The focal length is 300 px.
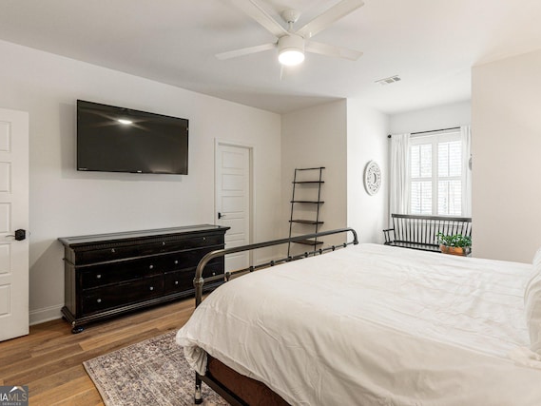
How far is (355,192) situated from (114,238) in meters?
3.41

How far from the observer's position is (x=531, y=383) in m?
0.82

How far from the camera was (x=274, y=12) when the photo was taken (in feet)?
7.75

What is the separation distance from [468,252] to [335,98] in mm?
2945

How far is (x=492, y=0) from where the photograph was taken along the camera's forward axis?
2.19 meters

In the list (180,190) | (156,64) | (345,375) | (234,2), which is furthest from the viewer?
(180,190)

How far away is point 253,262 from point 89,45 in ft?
12.1

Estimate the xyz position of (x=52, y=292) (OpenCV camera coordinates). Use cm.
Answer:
(-224, 92, 310)

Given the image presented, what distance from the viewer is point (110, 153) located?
3297 mm

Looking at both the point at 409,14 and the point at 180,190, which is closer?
the point at 409,14

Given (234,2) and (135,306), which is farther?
(135,306)

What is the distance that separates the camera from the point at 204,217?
436 centimetres

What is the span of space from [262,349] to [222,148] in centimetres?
372

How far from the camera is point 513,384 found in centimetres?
83

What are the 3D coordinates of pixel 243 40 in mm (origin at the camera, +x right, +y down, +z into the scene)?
(-249, -1522, 2805)

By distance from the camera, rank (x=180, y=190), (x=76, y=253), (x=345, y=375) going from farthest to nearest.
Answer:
1. (x=180, y=190)
2. (x=76, y=253)
3. (x=345, y=375)

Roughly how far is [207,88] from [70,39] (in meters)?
1.63

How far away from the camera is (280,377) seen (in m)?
1.26

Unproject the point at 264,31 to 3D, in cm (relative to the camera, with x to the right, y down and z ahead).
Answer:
(-5, -151, 264)

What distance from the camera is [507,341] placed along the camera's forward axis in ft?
3.36

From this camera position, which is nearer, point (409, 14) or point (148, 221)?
point (409, 14)

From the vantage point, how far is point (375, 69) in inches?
137

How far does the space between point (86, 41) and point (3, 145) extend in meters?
1.20
